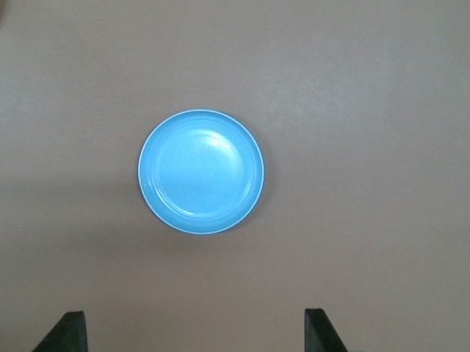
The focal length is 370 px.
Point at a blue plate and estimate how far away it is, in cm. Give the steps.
Location: (200, 168)
Endpoints: (138, 171), (263, 171)
Apparent span = 263 - 138 = 125 px
Physical span ≈ 19.7 cm
Depth = focal length × physical span / apparent span = 370 × 19.7 / 125 = 58.3 cm
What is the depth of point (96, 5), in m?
0.580
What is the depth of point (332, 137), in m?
0.589
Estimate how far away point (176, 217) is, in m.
0.602
